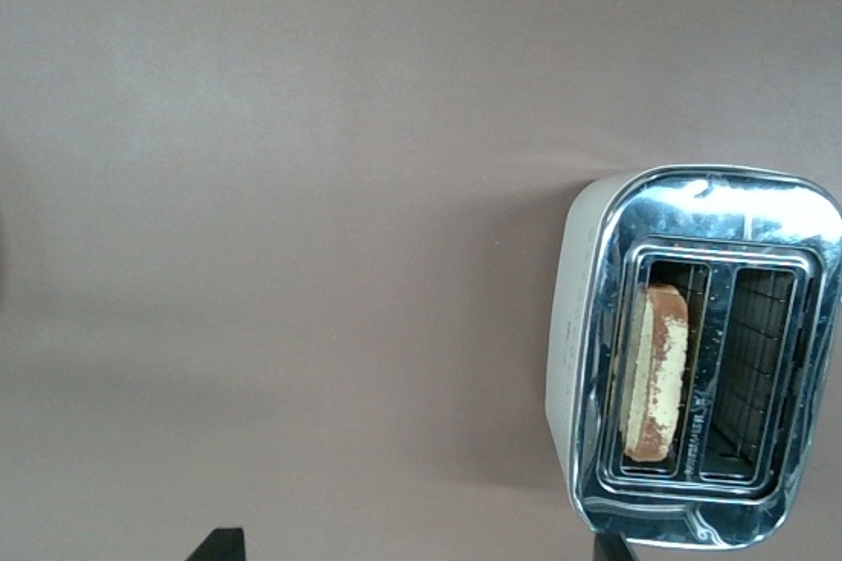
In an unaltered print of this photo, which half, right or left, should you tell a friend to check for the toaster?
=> Right
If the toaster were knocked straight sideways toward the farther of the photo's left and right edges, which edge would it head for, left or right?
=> Left
